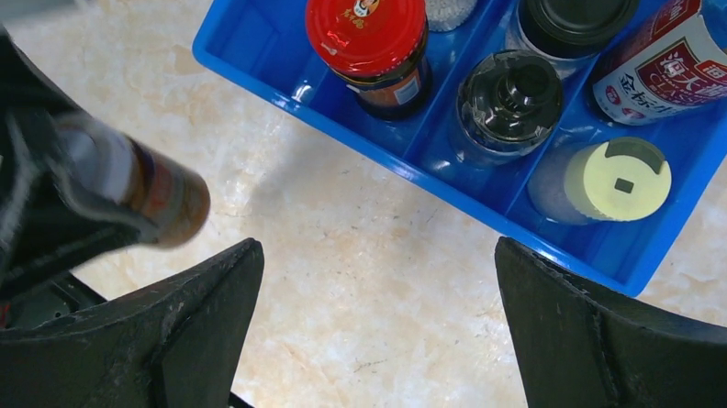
- end effector to the red-capped jar @ (x=365, y=17) axial: 12.5 cm
- measured fingertip distance to the tray @ (x=252, y=46): 26.0 cm
- lateral gap to the red-capped jar @ (x=365, y=17): left: 0.8 cm
